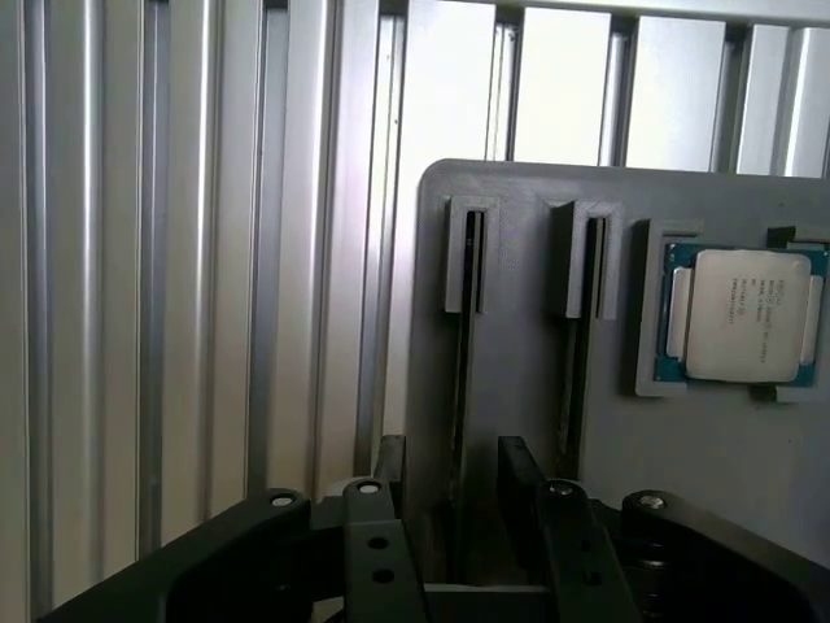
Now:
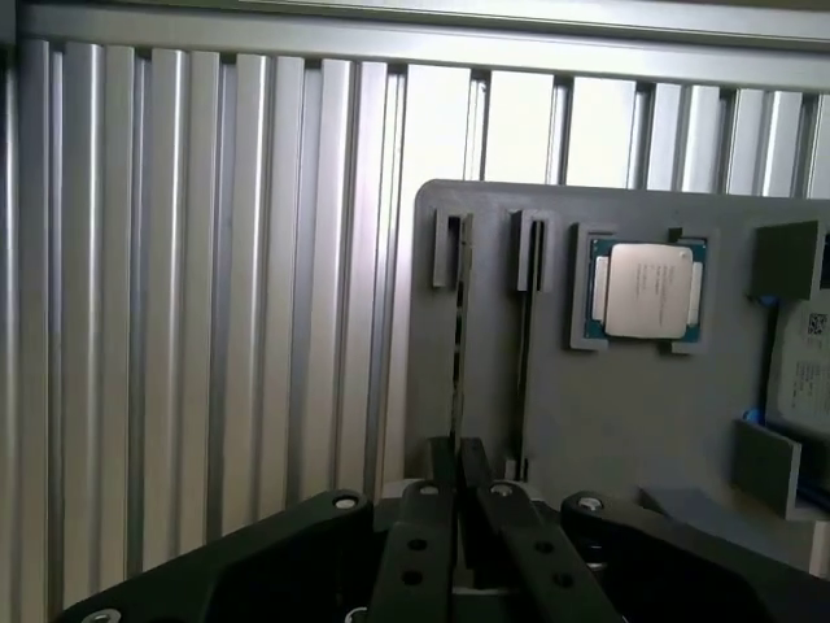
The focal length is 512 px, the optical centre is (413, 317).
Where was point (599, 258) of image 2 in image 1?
[678, 271]
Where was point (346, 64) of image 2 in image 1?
[323, 2]
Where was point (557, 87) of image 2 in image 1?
[613, 33]
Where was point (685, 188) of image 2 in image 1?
[790, 172]
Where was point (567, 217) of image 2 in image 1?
[630, 212]
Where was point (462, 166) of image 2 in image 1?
[483, 141]
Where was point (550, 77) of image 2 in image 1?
[606, 16]
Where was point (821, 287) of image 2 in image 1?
out of view
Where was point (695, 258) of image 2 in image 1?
[813, 271]
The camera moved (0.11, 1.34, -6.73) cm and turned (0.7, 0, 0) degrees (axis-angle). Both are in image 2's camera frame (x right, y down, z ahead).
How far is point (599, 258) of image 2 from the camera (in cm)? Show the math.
Match in image 1: (678, 271)
Lens distortion: small
Corrected for the turn = (678, 271) rotated by (-0.7, 0, 0) degrees = (678, 277)
Parallax in x = 678 - 599 = 79 px
Pixels from centre = 678 - 413 = 265 px
Depth = (focal length * move right - pixels from centre * move ahead) / parallax = (512 * 0.11 - 265 * (-6.73)) / 79 = (56.32 - (-1783.45)) / 79 = 1839.77 / 79 = 23.3 cm
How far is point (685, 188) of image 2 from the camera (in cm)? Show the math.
Match in image 1: (790, 172)
Lens distortion: small
Corrected for the turn = (790, 172) rotated by (-0.7, 0, 0) degrees = (789, 179)
Parallax in x = 789 - 685 = 104 px
Pixels from centre = 789 - 413 = 376 px
Depth = (focal length * move right - pixels from centre * move ahead) / parallax = (512 * 0.11 - 376 * (-6.73)) / 104 = (56.32 - (-2530.48)) / 104 = 2586.8 / 104 = 24.9 cm
